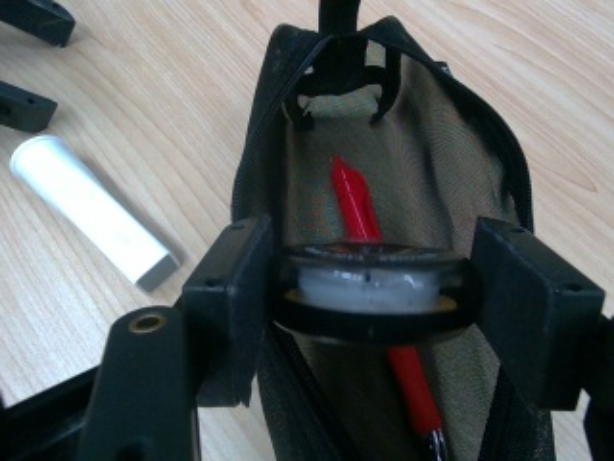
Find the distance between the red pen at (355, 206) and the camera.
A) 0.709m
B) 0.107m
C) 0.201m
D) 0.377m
C) 0.201m
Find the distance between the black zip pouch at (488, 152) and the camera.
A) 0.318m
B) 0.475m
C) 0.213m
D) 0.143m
D) 0.143m
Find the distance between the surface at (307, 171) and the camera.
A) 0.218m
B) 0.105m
A) 0.218m
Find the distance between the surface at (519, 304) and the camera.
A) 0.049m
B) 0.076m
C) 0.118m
B) 0.076m
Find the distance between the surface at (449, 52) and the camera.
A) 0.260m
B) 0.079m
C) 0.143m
A) 0.260m
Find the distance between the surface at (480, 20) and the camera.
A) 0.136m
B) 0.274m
B) 0.274m
